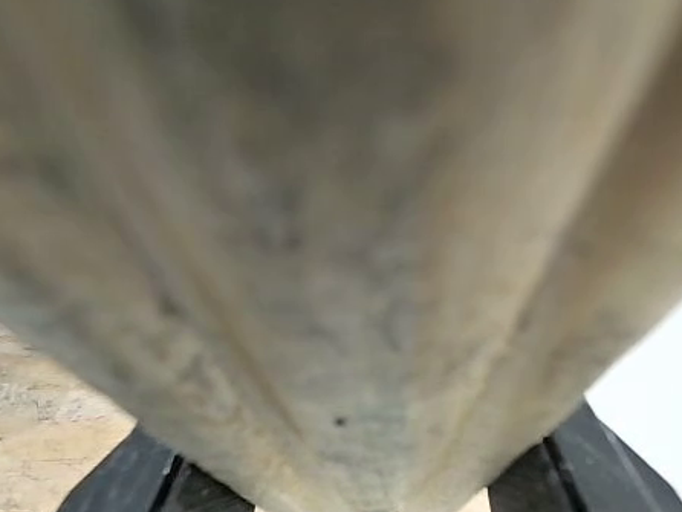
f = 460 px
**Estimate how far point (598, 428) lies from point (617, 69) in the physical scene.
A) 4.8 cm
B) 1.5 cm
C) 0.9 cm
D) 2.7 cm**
A

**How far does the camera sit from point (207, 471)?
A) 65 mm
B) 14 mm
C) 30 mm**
A

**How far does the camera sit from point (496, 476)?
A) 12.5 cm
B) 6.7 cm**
B

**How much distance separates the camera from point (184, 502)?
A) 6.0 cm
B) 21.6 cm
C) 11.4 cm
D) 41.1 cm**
A

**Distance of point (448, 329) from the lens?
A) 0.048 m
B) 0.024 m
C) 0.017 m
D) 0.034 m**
A

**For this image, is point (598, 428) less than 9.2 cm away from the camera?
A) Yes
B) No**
A

